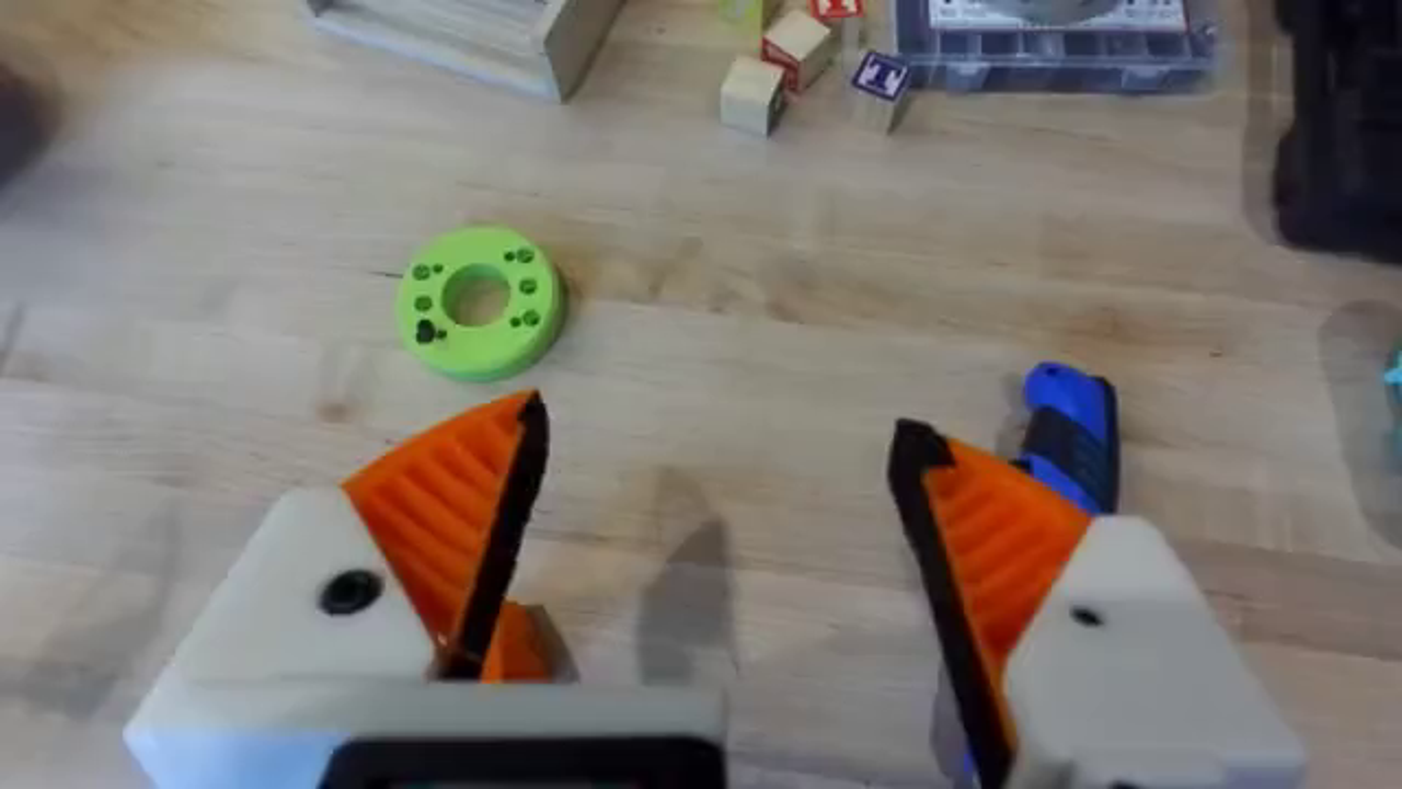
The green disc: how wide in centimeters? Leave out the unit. 9.0
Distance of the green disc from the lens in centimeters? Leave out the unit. 44.1
